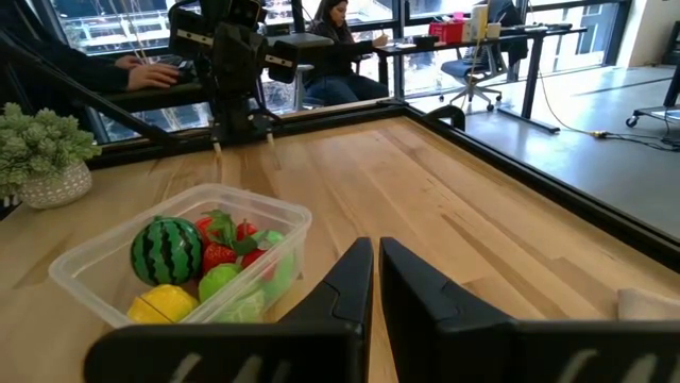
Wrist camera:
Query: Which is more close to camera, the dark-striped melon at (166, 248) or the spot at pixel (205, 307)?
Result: Between the dark-striped melon at (166, 248) and the spot at pixel (205, 307), the one closer to the camera is the spot at pixel (205, 307).
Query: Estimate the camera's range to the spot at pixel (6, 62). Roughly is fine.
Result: The spot at pixel (6, 62) has a depth from the camera of 0.57 m.
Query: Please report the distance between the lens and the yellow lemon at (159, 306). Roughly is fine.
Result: Looking through the camera, the yellow lemon at (159, 306) is about 0.27 m away.
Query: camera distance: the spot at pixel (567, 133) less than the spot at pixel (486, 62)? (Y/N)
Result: Y
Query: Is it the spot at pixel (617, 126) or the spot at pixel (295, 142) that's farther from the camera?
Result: Seen from the camera, of the spot at pixel (617, 126) and the spot at pixel (295, 142) the further one is the spot at pixel (617, 126).
